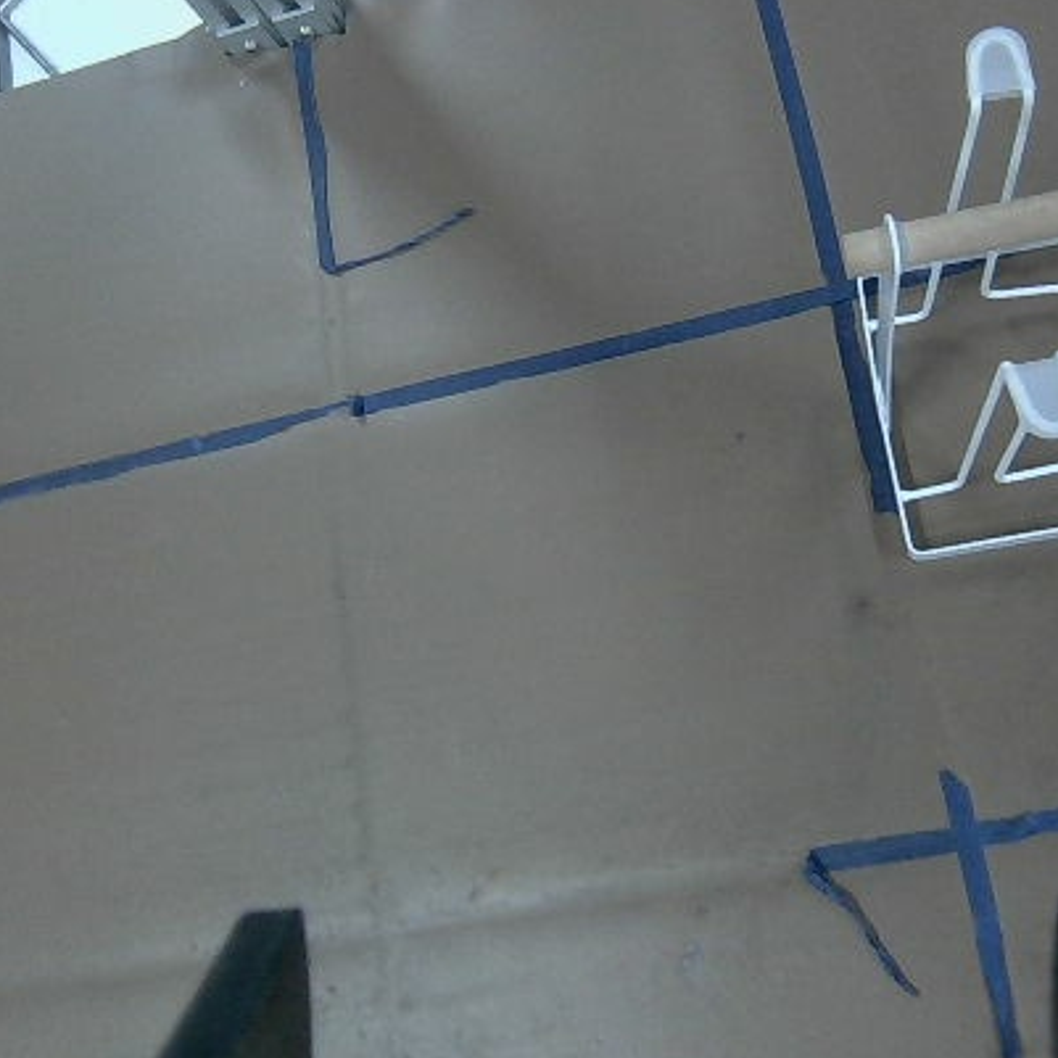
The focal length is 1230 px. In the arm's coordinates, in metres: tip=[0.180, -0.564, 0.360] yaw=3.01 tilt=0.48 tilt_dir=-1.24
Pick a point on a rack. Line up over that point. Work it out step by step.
Rack: at (898, 259)
Going straight down, the gripper lands at: (826, 899)
Error right in the image ≈ 0.046 m
Error up in the image ≈ 0.182 m
Image right, in the arm's axes = (cos(yaw), sin(yaw)) = (cos(3.01), sin(3.01)) = (-0.991, 0.131)
Image up, in the arm's axes = (-sin(yaw), cos(yaw)) = (-0.131, -0.991)
Move = error right · image right + error up · image up = 0.046 · (-0.991, 0.131) + 0.182 · (-0.131, -0.991) = (-0.069, -0.174) m
Goal = tip + move = (0.180, -0.564) + (-0.069, -0.174) = (0.111, -0.738) m
Length of the move = √((-0.069)² + (-0.174)²) = 0.187 m
Lined up already (within 0.02 m)? 0.187 ≥ 0.02, so no
